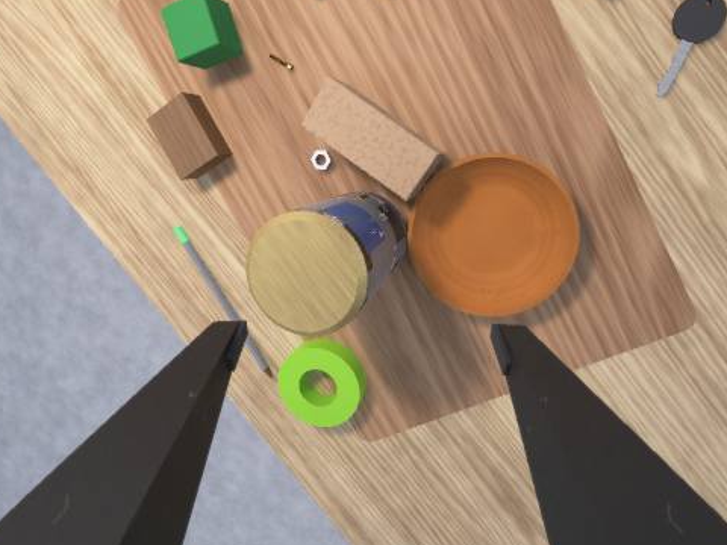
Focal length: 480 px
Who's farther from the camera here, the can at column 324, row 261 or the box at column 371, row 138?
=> The box
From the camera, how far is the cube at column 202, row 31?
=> About 31.1 centimetres
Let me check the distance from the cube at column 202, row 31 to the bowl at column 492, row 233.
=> About 23.3 centimetres
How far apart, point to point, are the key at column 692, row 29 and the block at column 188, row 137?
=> About 32.4 centimetres
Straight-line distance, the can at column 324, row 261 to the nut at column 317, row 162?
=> About 13.3 centimetres
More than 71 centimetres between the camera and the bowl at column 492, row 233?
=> No
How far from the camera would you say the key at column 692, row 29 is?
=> About 27.0 centimetres
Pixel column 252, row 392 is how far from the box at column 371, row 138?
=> About 24.6 centimetres
